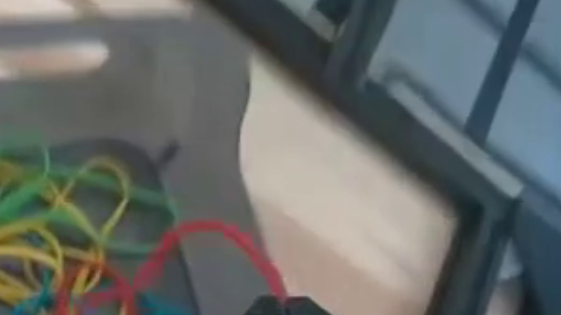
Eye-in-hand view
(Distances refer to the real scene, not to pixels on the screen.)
What distance separates the spot at (62,302) from the spot at (32,306)?
Answer: about 1.1 centimetres
Need the closer of the spot at (62,302) and the spot at (312,269) to the camera.
Answer: the spot at (62,302)
Please tell me the depth of the spot at (254,269) as seen from the camera.
Answer: about 27.6 centimetres
please estimate depth for the spot at (70,278)
Answer: about 23.2 centimetres
Going by depth from the camera, is the spot at (32,306) the nearer one relative to the spot at (304,98)?
Answer: yes
distance the spot at (70,278) and the spot at (304,98)
Answer: about 15.6 centimetres
Let me know the depth of the spot at (17,164).
Answer: about 24.0 centimetres
